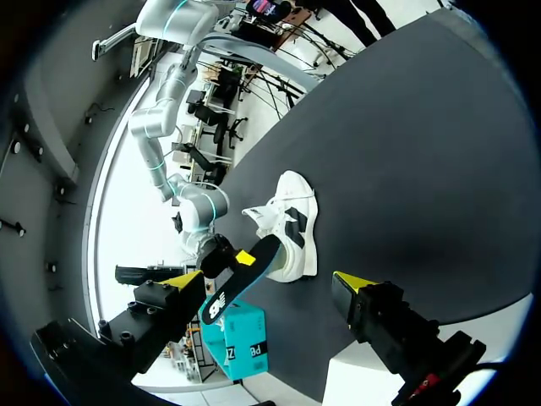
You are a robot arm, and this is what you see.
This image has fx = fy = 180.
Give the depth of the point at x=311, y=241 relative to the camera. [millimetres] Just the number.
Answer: 423
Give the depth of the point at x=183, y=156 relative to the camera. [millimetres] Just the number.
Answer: 3327
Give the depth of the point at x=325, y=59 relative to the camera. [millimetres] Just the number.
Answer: 1425
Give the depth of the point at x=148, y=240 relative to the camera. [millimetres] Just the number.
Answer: 2660
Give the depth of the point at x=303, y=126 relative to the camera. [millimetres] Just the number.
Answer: 516
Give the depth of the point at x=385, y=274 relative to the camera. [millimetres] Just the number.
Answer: 265
